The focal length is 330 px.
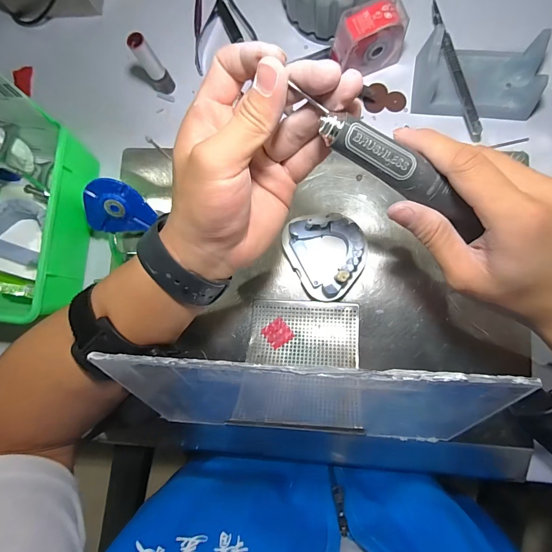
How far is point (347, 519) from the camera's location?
0.267 meters

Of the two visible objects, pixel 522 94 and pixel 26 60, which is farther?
pixel 26 60

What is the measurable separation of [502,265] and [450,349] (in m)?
0.129

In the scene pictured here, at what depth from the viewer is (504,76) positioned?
11.67 inches

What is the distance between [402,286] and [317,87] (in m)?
0.192

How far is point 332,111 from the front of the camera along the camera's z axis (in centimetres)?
18.0

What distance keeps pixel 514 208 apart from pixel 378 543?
0.795 feet

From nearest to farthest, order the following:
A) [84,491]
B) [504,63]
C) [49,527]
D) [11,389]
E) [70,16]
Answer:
[49,527]
[11,389]
[504,63]
[70,16]
[84,491]

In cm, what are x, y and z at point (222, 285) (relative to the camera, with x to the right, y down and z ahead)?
(-3.7, 0.7, 23.5)

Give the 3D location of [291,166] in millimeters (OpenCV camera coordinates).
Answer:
(11, -73, 220)

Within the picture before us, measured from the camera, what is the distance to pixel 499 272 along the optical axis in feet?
0.589

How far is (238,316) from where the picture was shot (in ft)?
1.037

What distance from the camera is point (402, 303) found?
0.961 ft

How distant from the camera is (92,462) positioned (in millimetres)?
496

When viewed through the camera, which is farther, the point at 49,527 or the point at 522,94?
the point at 522,94

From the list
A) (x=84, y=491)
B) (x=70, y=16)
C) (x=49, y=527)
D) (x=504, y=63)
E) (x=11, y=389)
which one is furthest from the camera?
(x=84, y=491)

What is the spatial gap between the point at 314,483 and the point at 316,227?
24.1cm

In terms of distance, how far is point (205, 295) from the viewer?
231 mm

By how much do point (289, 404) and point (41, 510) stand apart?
0.168 metres

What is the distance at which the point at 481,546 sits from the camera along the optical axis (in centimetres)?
22.9

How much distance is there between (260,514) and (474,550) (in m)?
0.161

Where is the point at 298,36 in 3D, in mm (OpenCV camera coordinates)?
(25, -244, 342)
